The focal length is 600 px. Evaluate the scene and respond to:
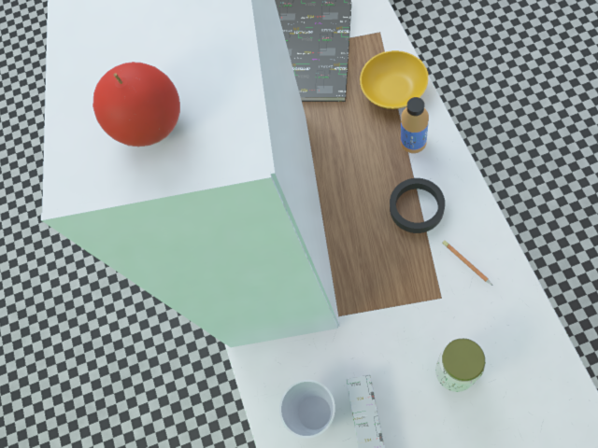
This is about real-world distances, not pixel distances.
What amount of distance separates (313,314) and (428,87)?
21.15 inches

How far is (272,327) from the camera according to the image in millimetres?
952

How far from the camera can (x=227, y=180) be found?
0.486m

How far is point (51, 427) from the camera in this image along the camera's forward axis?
1.760 metres

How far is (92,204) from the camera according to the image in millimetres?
496

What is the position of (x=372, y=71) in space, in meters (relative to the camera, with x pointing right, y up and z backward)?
(0.145, 0.302, -1.188)

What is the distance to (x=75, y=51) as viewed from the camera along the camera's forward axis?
0.557 m

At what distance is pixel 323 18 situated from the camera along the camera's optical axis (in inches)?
49.40

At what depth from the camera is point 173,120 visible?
482mm

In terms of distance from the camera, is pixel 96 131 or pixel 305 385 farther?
pixel 305 385

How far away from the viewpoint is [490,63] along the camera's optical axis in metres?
1.982

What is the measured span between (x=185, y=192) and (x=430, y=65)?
5.554ft

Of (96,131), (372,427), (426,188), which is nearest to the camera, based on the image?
(96,131)

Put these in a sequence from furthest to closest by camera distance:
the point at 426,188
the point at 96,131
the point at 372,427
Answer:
1. the point at 426,188
2. the point at 372,427
3. the point at 96,131

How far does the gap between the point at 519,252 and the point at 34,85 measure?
6.148ft

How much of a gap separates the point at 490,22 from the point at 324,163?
4.005ft

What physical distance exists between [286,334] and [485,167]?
108.8cm

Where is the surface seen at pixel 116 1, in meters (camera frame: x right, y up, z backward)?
(-0.170, 0.208, -0.573)

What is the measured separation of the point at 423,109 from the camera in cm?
101.9

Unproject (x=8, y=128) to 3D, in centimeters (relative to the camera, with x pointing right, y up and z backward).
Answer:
(-101.5, 33.6, -217.2)

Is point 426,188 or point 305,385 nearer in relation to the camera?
point 305,385

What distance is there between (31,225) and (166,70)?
166.7 cm
